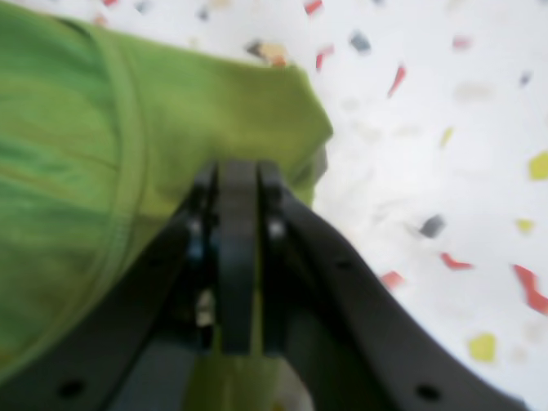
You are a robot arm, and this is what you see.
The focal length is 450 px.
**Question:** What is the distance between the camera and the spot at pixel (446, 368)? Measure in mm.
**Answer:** Approximately 62 mm.

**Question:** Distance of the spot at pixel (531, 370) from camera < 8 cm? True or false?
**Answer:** False.

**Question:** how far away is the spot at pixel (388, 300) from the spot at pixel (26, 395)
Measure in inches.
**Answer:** Approximately 2.2 in.

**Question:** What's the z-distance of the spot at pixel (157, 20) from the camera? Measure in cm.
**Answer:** Approximately 20.5 cm.

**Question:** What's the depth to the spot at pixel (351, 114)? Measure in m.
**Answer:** Approximately 0.186 m.

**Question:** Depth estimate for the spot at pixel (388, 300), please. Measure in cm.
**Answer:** Approximately 7.6 cm.

